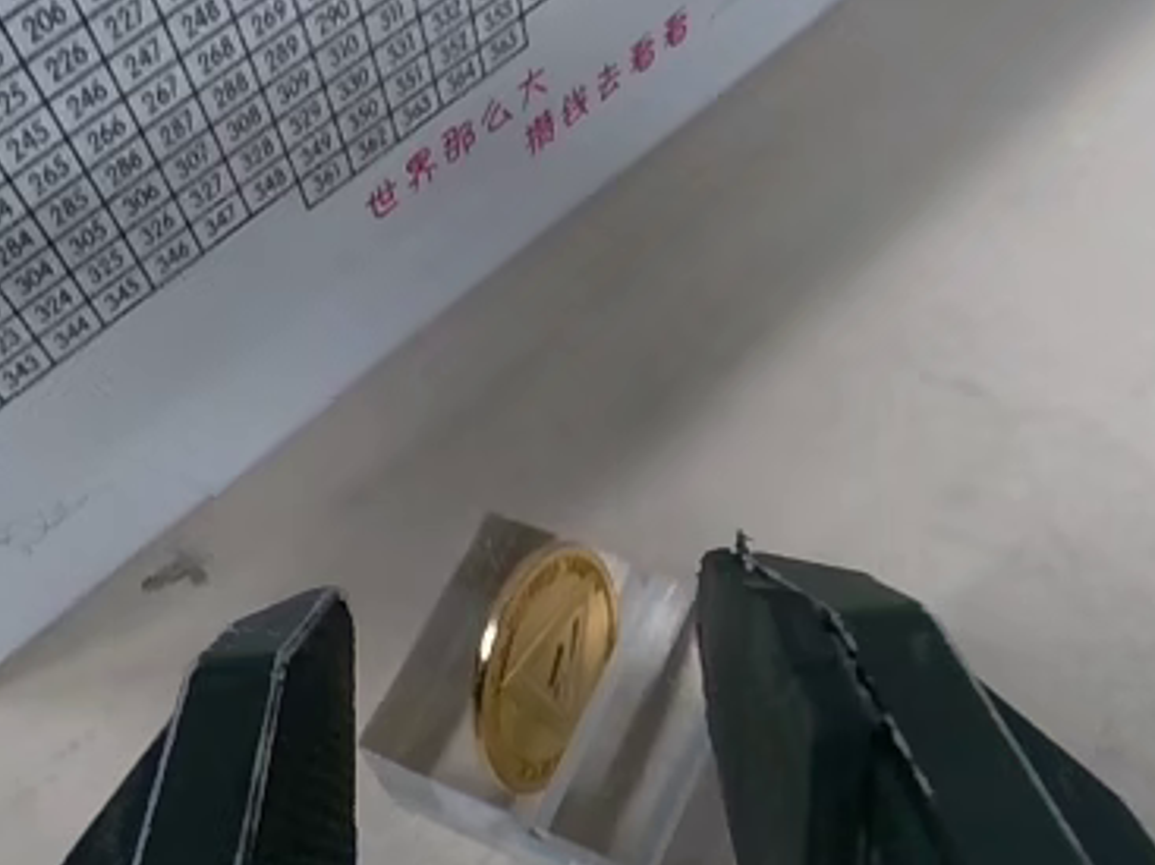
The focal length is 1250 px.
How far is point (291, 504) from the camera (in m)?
0.147
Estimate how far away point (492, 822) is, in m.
0.115
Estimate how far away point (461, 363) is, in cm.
15.3
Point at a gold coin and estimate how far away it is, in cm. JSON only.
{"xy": [552, 630], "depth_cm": 11.2}
